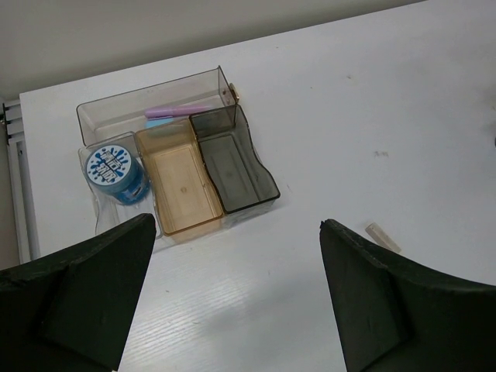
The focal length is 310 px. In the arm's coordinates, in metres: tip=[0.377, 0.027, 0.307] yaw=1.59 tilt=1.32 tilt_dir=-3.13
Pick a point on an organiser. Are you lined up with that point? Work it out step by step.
Organiser: at (209, 181)
Where the gripper would land if lowered straight down: (232, 291)
Offset right in the image: about -0.037 m
Offset up in the image: about 0.140 m
Image right, in the arm's axes = (cos(yaw), sin(yaw)) = (cos(1.59), sin(1.59)) = (-0.019, 1.000)
Image up, in the arm's axes = (-sin(yaw), cos(yaw)) = (-1.000, -0.019)
Move = offset right * image right + offset up * image up = -0.037 * (-0.019, 1.000) + 0.140 * (-1.000, -0.019) = (-0.139, -0.040) m
Goal = tip + move = (0.377, 0.027) + (-0.139, -0.040) = (0.238, -0.013) m
Distance to move = sqrt((-0.139)^2 + (-0.040)^2) = 0.145 m
Lined up (within 0.02 m)? 0.145 >= 0.02, so no
